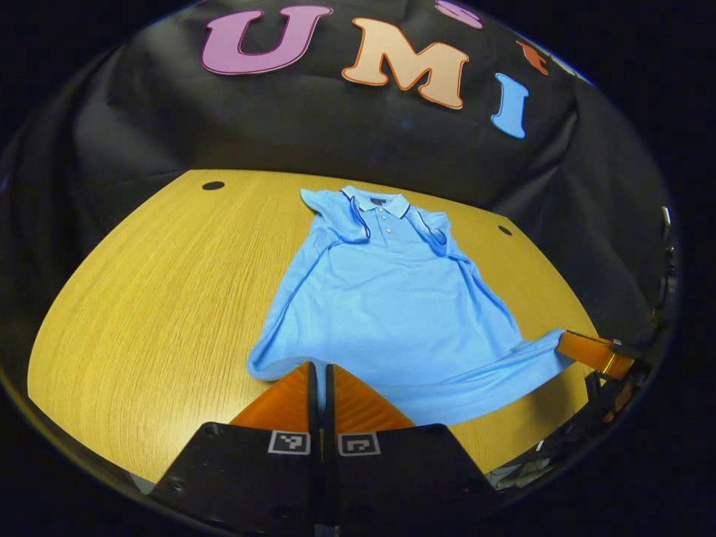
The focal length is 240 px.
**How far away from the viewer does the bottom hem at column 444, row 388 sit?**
20.5cm

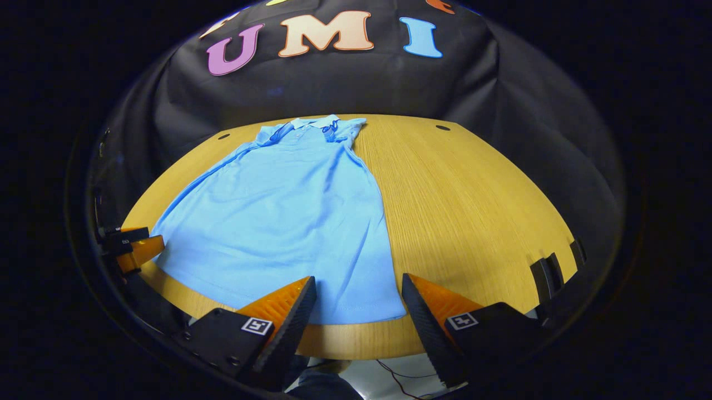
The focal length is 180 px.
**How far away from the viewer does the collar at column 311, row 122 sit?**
52.9cm

